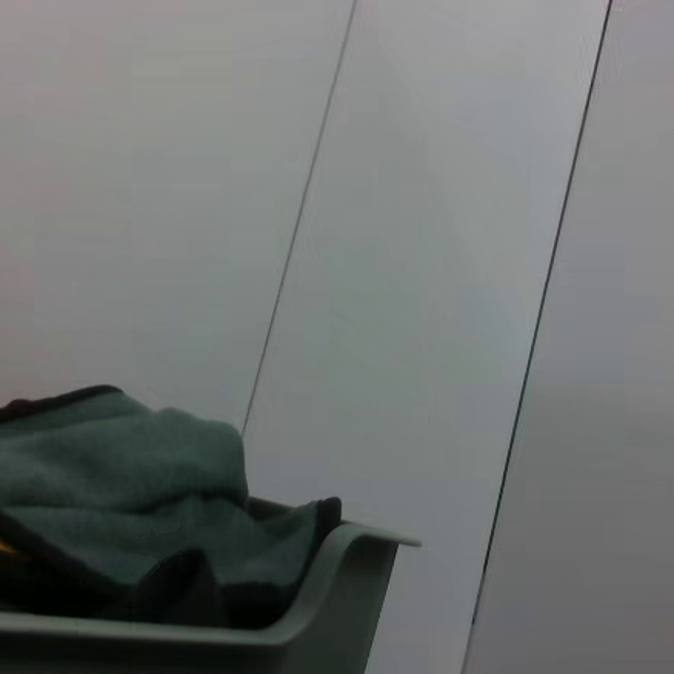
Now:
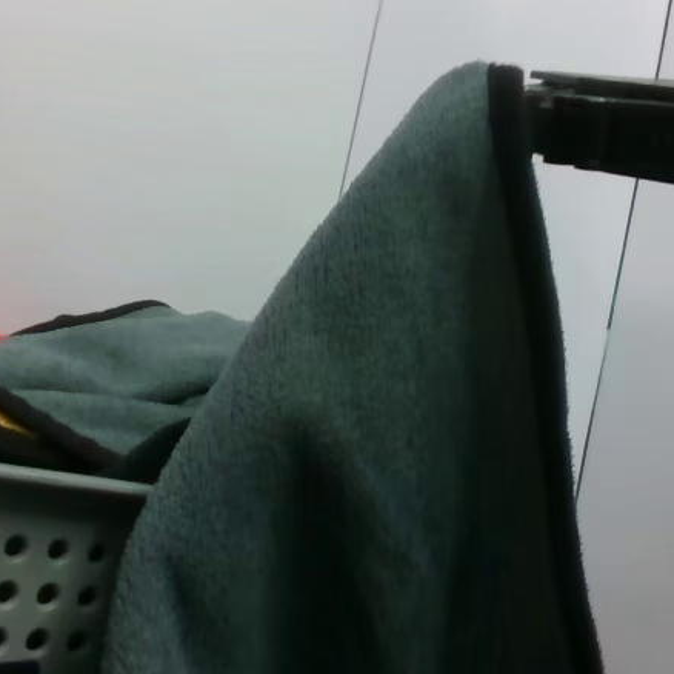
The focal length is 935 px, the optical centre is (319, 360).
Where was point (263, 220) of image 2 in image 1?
[211, 304]
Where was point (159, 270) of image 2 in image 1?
[110, 352]
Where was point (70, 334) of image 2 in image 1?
[43, 440]
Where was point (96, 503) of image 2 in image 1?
[109, 647]
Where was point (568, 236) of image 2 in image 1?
[488, 317]
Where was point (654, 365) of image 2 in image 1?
[563, 441]
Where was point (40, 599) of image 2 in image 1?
out of view
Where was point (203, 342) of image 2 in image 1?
[171, 446]
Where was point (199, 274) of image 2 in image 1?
[148, 356]
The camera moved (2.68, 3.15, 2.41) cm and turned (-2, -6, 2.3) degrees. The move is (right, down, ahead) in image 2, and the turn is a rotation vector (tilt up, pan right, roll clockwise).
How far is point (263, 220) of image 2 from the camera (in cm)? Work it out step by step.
In image 1: (211, 304)
Lens distortion: small
Corrected for the turn = (211, 304) rotated by (2, 6, -2.3) degrees = (306, 274)
Disparity in y = 274 - 220 = 54 px
Pixels from centre = 274 - 360 = -86 px
Depth = (focal length × move down - pixels from centre × move ahead) / disparity = (935 × 3.15 - (-86) × 2.41) / 54 = (2945.25 - (-207.26)) / 54 = 3152.51 / 54 = 58.4 cm
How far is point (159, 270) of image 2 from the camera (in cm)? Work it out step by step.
In image 1: (110, 352)
Lens distortion: small
Corrected for the turn = (110, 352) rotated by (2, 6, -2.3) degrees = (210, 326)
Disparity in y = 326 - 270 = 56 px
Pixels from centre = 326 - 360 = -34 px
Depth = (focal length × move down - pixels from centre × move ahead) / disparity = (935 × 3.15 - (-34) × 2.41) / 56 = (2945.25 - (-81.94)) / 56 = 3027.19 / 56 = 54.1 cm
